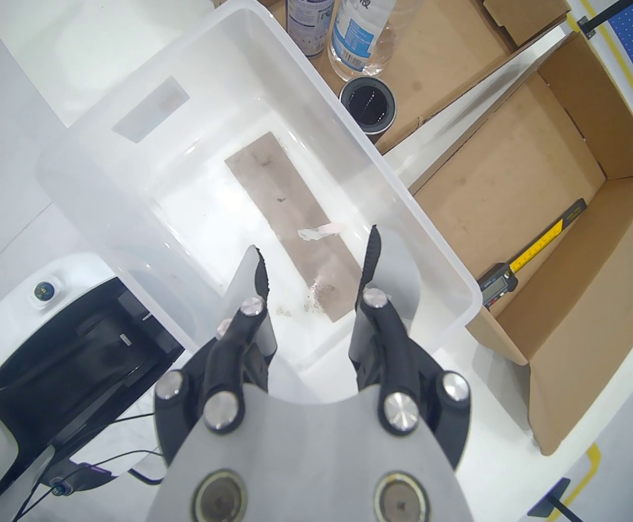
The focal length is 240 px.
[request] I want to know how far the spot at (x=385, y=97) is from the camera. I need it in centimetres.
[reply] 19.5
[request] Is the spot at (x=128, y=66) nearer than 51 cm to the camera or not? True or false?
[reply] True.
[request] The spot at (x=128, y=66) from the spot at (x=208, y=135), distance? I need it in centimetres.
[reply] 11.5
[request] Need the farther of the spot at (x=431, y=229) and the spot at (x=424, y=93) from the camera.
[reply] spot at (x=424, y=93)
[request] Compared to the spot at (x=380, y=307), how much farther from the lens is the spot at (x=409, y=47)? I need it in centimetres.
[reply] 18.2
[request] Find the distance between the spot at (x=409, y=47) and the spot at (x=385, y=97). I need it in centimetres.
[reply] 13.9
